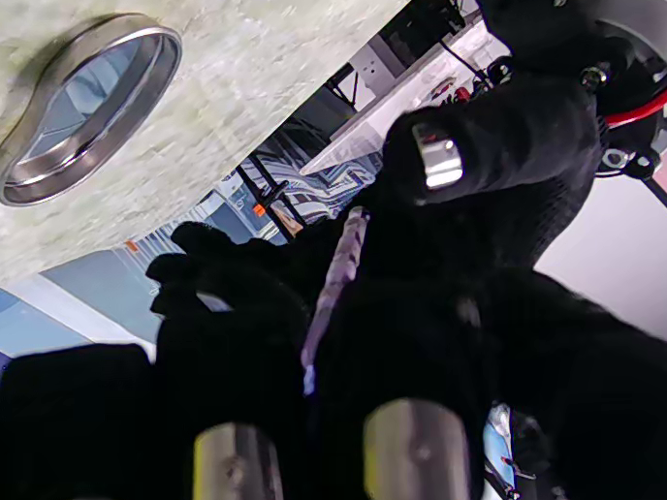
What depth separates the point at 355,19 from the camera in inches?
28.66

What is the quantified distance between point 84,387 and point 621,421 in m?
0.081

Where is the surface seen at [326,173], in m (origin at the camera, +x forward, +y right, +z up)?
(2.414, -0.047, 0.335)

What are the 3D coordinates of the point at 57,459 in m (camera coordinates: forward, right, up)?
(0.068, -0.039, -0.030)

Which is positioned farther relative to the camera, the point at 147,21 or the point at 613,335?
the point at 147,21

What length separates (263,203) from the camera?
4.212ft

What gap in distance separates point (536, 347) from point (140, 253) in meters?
0.923

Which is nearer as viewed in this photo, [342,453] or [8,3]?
[342,453]

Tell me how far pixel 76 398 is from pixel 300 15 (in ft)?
1.860

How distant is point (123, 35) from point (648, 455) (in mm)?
341

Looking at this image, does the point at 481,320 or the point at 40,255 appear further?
the point at 40,255

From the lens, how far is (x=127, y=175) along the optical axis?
0.602 metres

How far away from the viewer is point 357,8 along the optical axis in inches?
26.99

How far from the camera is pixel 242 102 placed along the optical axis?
0.678 m

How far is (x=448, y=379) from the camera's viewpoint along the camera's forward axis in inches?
3.24

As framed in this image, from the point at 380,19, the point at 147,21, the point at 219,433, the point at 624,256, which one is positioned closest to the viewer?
the point at 219,433

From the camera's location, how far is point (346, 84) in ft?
8.333

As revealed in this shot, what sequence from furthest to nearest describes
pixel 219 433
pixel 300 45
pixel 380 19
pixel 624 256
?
pixel 624 256, pixel 380 19, pixel 300 45, pixel 219 433

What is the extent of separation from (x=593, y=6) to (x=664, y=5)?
2.7 cm

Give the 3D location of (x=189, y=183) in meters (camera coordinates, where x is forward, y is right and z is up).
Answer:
(0.860, -0.241, 0.111)

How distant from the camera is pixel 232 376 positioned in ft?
0.264

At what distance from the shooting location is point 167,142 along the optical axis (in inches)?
24.08

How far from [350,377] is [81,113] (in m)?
0.408
